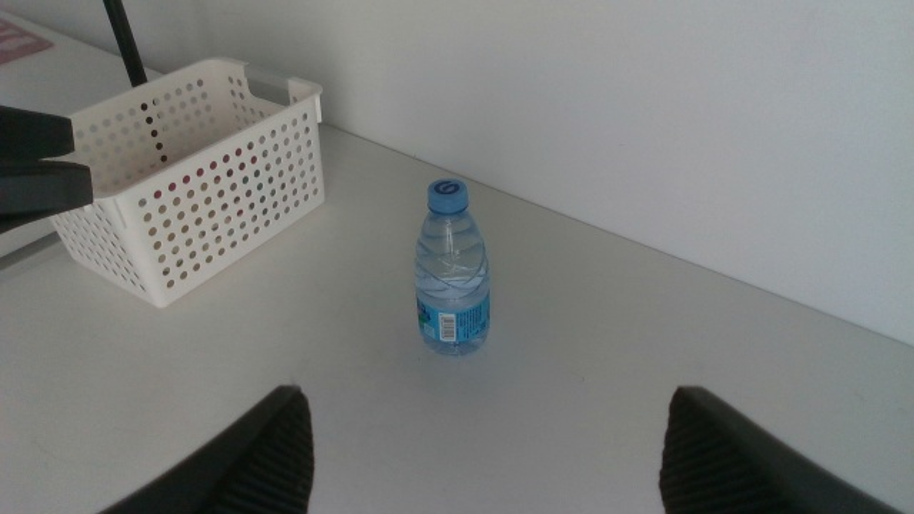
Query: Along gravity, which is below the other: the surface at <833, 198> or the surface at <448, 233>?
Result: The surface at <833, 198> is lower.
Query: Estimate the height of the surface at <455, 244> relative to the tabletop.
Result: It's 0.131 m up.
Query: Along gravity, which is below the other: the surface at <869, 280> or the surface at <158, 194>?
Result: The surface at <869, 280> is lower.
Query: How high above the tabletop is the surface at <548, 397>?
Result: It's 0.000 m up.
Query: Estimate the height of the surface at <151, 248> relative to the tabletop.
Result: Its height is 0.095 m.
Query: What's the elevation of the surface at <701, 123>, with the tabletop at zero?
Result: Its height is 0.156 m.
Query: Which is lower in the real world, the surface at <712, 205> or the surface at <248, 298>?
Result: It's the surface at <248, 298>.
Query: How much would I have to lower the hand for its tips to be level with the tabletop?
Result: The drop is 0.331 m.
